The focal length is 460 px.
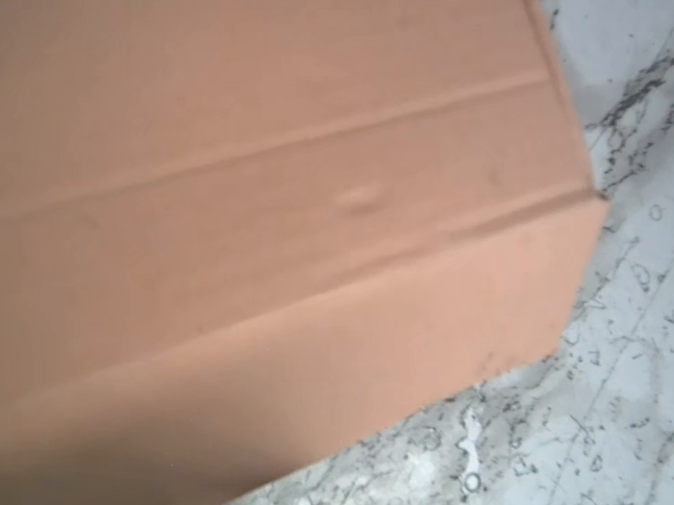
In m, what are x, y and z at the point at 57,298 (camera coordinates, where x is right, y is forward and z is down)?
(-0.042, 0.063, 0.006)

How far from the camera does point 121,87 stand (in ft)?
0.230

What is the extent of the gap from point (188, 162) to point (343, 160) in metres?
0.027

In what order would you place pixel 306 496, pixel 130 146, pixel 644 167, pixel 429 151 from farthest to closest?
pixel 644 167 → pixel 306 496 → pixel 429 151 → pixel 130 146

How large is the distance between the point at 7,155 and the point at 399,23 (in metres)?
0.071

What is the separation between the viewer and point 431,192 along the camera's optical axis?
0.289 ft

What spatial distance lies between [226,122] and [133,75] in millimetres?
16

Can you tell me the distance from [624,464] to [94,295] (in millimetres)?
180

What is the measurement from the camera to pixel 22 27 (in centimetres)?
6.6

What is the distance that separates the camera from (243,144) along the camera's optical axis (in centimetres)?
7.6

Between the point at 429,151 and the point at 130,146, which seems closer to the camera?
the point at 130,146

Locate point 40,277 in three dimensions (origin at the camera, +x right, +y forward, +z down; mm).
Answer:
(-44, 62, 4)

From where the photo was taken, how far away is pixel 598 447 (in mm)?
166

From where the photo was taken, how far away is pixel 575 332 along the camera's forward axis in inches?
6.53

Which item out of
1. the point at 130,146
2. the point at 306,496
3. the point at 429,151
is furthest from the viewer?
the point at 306,496

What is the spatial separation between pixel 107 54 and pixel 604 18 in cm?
17.6

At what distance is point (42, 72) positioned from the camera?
6.6 centimetres

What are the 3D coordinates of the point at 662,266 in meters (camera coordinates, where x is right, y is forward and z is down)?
(0.112, 0.185, 0.005)

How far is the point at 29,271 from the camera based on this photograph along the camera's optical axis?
2.43 inches

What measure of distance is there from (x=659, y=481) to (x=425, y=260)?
150mm

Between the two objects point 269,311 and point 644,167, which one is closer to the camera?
point 269,311

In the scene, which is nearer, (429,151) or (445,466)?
(429,151)

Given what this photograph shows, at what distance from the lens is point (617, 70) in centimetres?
18.3
